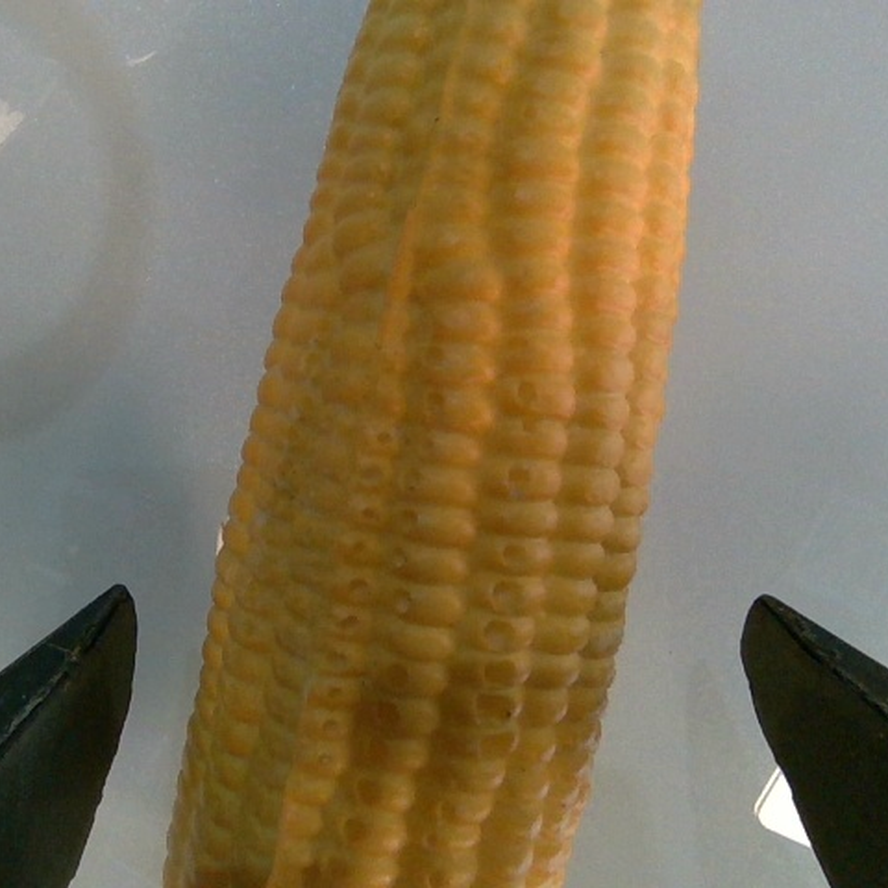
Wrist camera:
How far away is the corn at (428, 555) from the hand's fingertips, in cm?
It's 3.2 cm.
